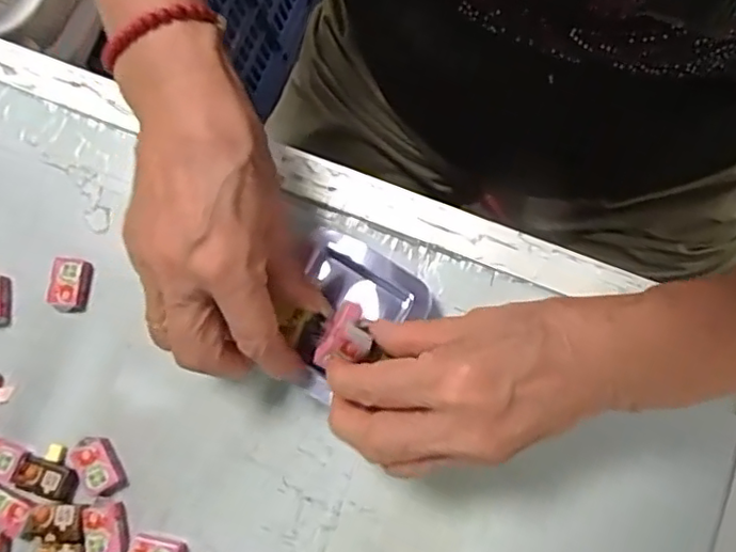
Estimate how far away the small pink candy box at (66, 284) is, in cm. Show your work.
Edges: (75, 258), (64, 312)
Real size ≈ 3.0 cm
Apparent size = sqrt((75 - 64)^2 + (312 - 258)^2) = 55 px
Focal length ≈ 630 px
Depth = focal length * real size / apparent size = 630 * 3.0 / 55 = 34.4 cm
